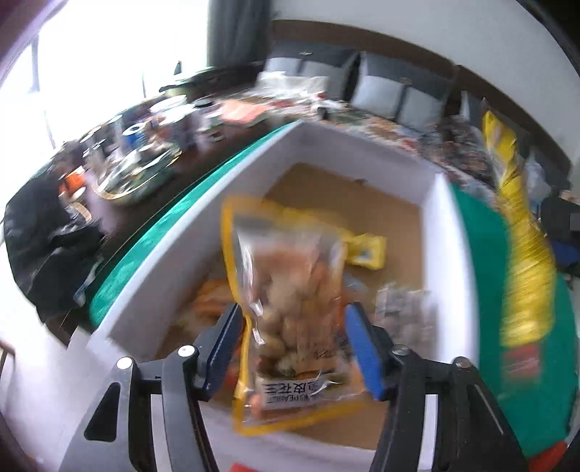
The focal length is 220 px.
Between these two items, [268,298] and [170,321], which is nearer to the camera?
[268,298]

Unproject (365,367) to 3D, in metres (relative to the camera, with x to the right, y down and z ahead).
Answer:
(0.029, 0.047, 0.076)

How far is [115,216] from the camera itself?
1.614ft

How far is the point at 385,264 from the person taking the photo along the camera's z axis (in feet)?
1.026

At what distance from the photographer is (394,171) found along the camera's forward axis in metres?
0.381

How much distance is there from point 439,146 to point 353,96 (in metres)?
0.573

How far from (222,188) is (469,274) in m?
0.305

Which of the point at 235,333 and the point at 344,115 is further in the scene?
the point at 344,115

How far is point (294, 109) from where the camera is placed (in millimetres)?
923

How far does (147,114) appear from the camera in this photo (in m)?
0.940

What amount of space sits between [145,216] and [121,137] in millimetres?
429

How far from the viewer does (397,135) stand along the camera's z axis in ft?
2.886

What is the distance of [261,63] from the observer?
1146mm

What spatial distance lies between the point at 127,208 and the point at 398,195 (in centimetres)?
70.2

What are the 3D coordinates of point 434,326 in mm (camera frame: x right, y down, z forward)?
(175, 95, 223)

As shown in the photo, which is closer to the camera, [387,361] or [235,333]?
[387,361]

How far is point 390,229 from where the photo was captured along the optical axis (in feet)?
1.188

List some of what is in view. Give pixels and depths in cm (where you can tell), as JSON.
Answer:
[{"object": "green cloth", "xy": [482, 254], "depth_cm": 35.9}, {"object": "white box", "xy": [363, 145], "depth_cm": 37.7}, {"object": "dark jacket", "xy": [47, 247]}]
